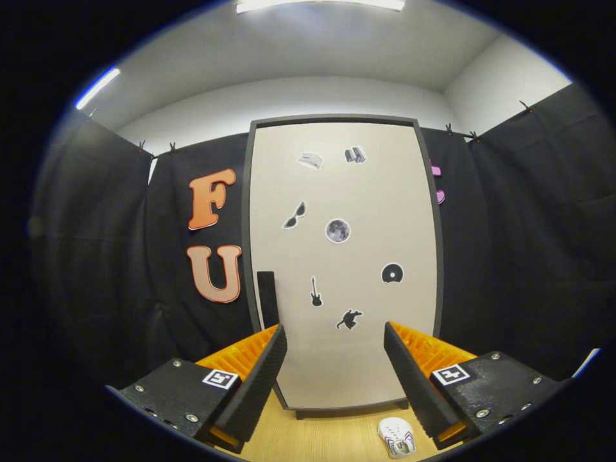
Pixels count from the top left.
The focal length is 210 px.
As the crow flies, the spot at [215, 136] to the shoe cabinet near [343, 256] is 1.288 metres.
Seen from the camera, the spot at [215, 136] lies at a depth of 1.147 metres.
From the lens, the shoe cabinet near [343, 256] is about 0.360 metres away.
The camera depth at the dark vertical handle near [266, 298] is 0.338 metres.
